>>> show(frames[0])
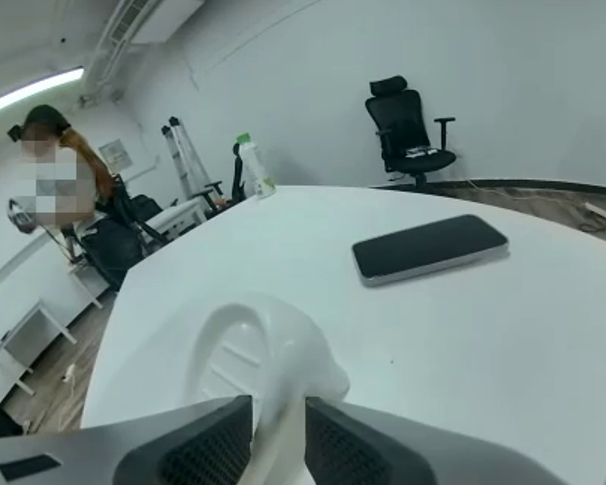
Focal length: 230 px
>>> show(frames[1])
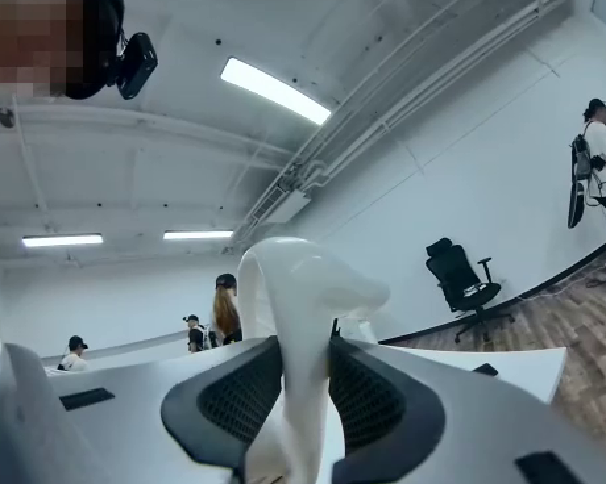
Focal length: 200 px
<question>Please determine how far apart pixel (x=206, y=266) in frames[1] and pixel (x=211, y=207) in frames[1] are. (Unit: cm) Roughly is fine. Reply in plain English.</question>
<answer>~143 cm</answer>
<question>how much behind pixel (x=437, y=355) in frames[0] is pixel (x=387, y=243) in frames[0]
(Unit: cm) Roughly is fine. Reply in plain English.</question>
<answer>I'd say 12 cm.</answer>
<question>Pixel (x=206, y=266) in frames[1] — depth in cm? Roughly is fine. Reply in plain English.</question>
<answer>Its depth is about 414 cm.</answer>
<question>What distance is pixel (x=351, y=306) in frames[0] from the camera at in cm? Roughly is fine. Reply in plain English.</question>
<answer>22 cm, roughly.</answer>
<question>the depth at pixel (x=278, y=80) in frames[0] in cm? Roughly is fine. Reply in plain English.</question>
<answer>Close to 233 cm.</answer>
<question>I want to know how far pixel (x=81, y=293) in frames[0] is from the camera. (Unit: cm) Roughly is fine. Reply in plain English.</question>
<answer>The camera is 230 cm from pixel (x=81, y=293) in frames[0].</answer>
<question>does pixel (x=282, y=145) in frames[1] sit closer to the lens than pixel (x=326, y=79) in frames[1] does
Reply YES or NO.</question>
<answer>NO</answer>
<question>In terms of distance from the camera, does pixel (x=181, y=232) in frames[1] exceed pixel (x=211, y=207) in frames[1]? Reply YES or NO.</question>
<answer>NO</answer>
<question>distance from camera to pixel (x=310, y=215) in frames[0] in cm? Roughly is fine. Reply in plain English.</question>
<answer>About 45 cm from the camera.</answer>
